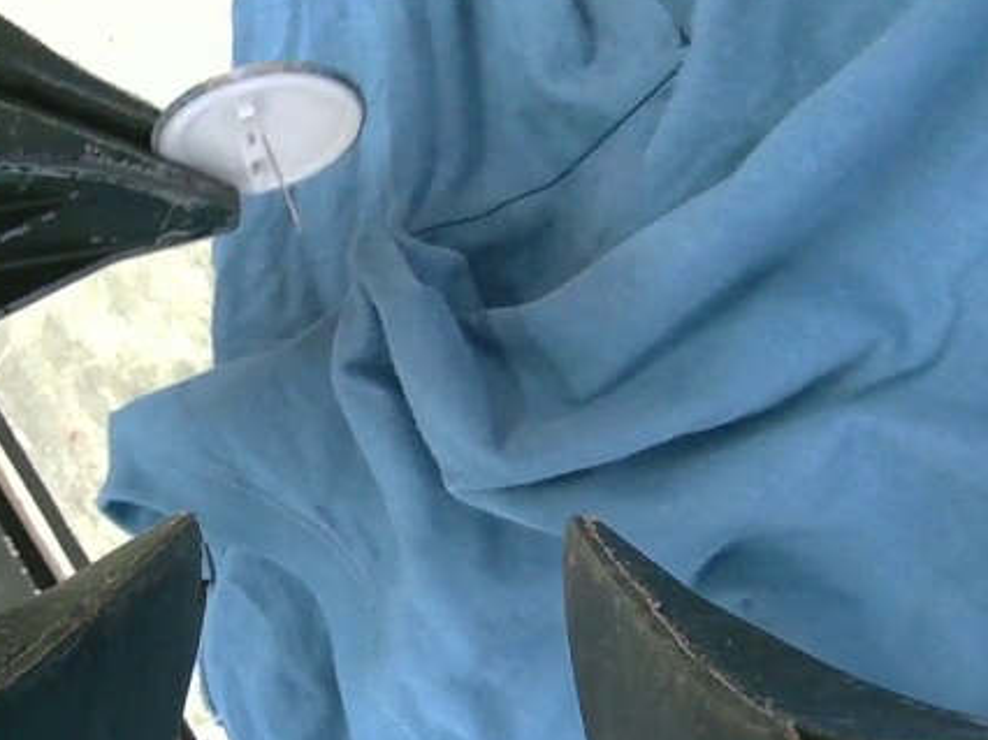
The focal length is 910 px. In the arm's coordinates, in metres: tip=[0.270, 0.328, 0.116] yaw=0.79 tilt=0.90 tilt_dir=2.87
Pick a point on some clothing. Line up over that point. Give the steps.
Clothing: at (715, 244)
Where the gripper would land: (501, 494)
Offset right in the image: about 0.038 m
Offset up in the image: about 0.050 m
Image right, in the arm's axes = (cos(yaw), sin(yaw)) = (cos(0.79), sin(0.79)) = (0.704, 0.710)
Image up, in the arm's axes = (-sin(yaw), cos(yaw)) = (-0.710, 0.704)
Move = offset right * image right + offset up * image up = 0.038 * (0.704, 0.710) + 0.050 * (-0.710, 0.704) = (-0.009, 0.062) m
New position = tip + move = (0.270, 0.328) + (-0.009, 0.062) = (0.261, 0.390) m
Distance to move = sqrt((-0.009)^2 + 0.062^2) = 0.063 m
Lined up already (within 0.02 m)? 0.063 >= 0.02, so no
